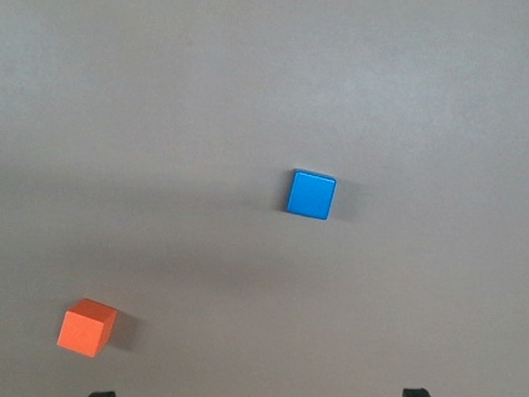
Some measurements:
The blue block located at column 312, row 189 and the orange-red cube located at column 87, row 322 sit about 327 mm from each other.
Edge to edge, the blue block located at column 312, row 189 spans 50 mm.
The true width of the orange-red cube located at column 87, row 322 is 61 mm.
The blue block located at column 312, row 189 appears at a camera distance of 573 mm.
